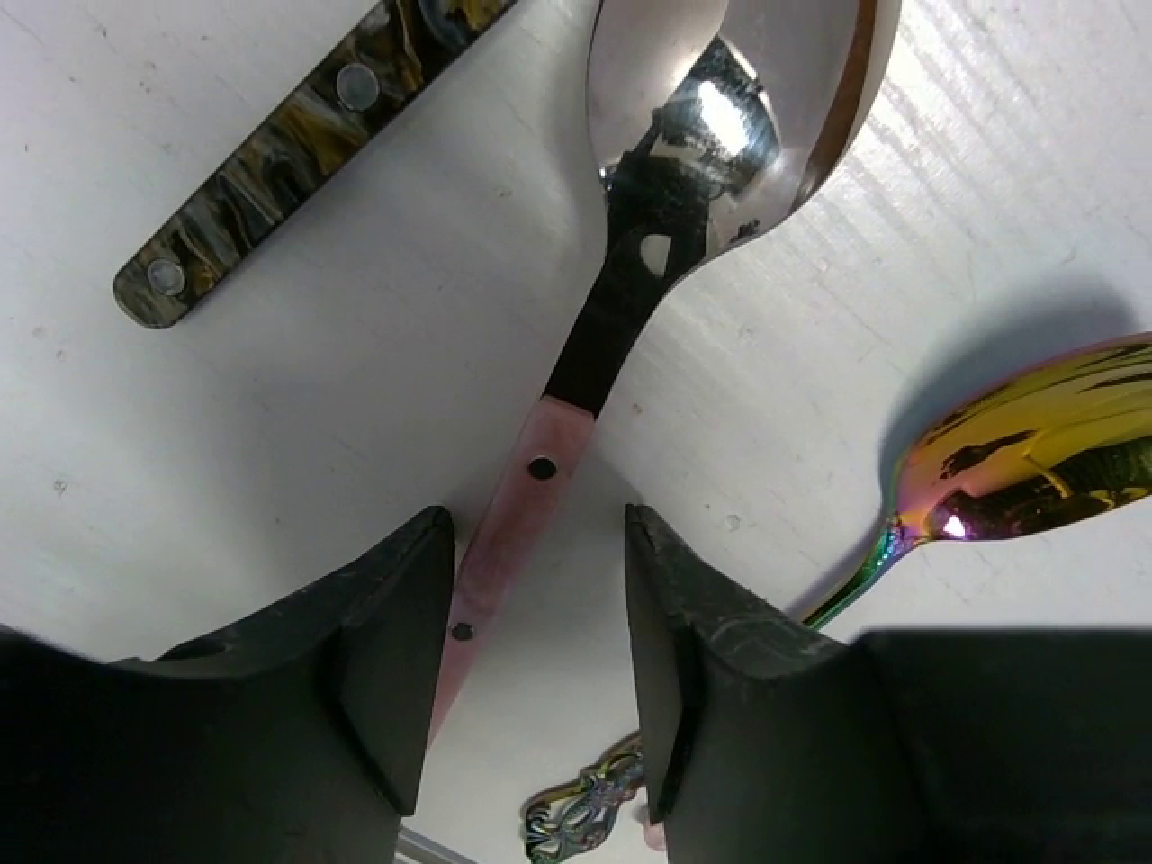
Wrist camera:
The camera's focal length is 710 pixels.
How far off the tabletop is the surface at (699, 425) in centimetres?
0.0 centimetres.
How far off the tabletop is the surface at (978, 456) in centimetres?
1.6 centimetres.
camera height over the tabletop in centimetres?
12.5 centimetres.
